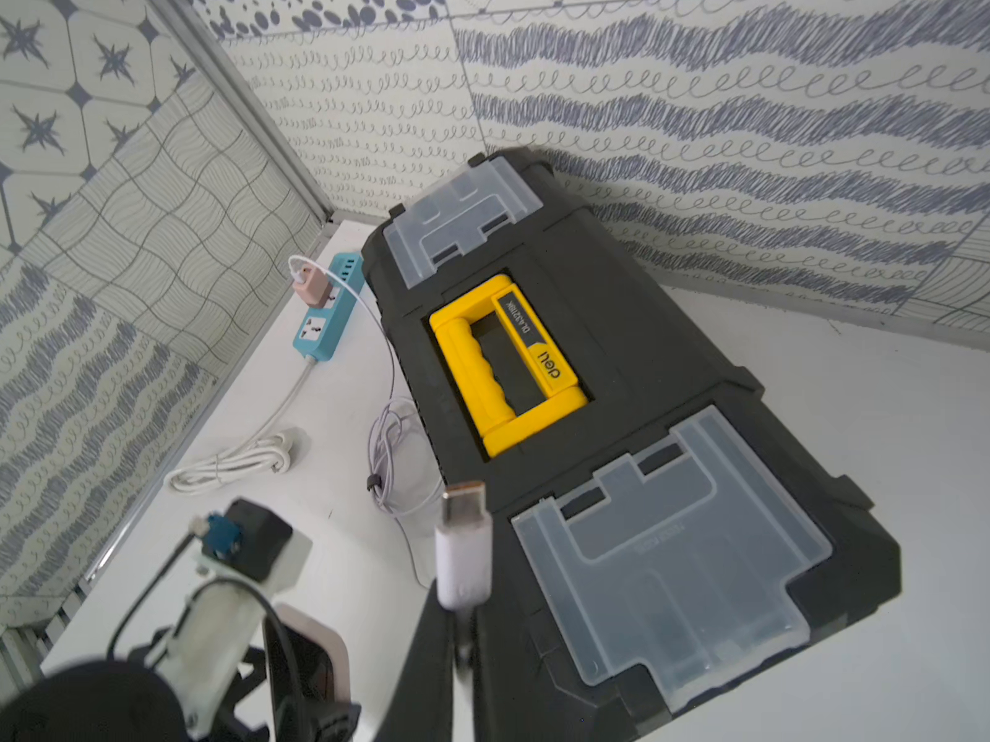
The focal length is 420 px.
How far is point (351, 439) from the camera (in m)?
0.522
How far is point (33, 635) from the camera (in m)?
0.564
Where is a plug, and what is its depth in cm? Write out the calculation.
Location: (467, 524)
Edge pixels: (463, 484), (463, 611)
Apparent size = 611 - 484 = 127 px
Real size ≈ 2.3 cm
Distance from the camera = focal length × real size / apparent size = 420 × 2.3 / 127 = 7.6 cm
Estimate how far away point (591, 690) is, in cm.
19.5
